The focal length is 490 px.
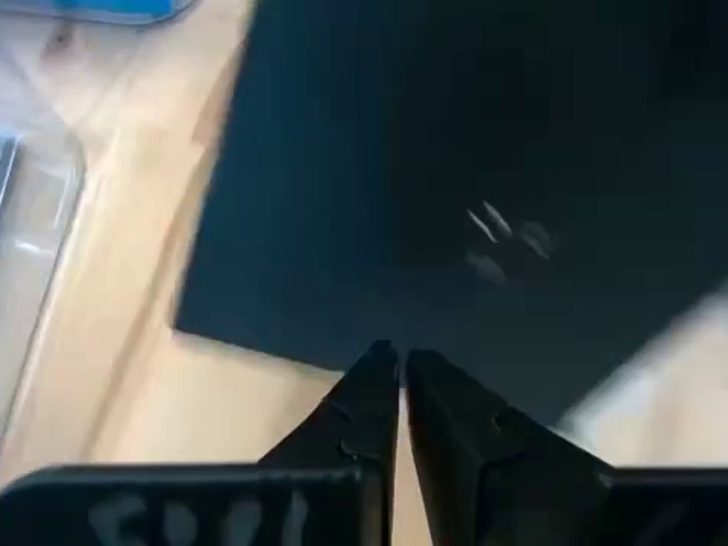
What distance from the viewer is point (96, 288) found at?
0.19 meters

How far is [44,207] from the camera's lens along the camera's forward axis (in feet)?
0.65

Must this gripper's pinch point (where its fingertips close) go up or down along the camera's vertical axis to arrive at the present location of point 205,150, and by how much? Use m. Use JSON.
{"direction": "up", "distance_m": 0.072}

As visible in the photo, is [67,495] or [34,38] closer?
[67,495]

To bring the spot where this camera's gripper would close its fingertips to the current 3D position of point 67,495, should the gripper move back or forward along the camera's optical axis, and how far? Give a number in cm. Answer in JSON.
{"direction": "back", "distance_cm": 7.5}

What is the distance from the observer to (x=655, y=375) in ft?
0.68

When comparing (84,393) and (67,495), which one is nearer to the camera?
(67,495)

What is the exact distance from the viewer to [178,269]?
0.647 ft

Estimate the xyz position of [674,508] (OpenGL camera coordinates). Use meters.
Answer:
(0.022, -0.017, -0.035)

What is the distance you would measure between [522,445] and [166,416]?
15.8 centimetres

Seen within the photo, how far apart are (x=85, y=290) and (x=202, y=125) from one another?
0.08 meters

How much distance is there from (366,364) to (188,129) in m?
0.16

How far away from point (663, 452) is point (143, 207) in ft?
0.78

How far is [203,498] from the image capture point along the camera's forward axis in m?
0.03

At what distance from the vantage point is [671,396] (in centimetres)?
20.6

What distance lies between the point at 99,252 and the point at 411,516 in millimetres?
161

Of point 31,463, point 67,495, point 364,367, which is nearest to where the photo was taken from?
point 67,495

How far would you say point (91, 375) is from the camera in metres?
0.18

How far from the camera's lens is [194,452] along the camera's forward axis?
0.18 meters

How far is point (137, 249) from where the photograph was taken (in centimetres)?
19.8

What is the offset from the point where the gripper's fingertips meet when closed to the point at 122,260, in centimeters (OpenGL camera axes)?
(-10.7, 2.5, -8.7)

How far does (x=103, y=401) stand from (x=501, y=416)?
16.5 centimetres

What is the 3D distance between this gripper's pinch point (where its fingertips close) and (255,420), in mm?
102

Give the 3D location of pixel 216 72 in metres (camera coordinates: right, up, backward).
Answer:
(-0.066, 0.090, -0.219)

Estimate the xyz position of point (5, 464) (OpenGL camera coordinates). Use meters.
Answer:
(-0.129, -0.069, -0.173)

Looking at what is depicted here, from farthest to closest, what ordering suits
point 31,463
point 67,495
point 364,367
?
1. point 31,463
2. point 364,367
3. point 67,495
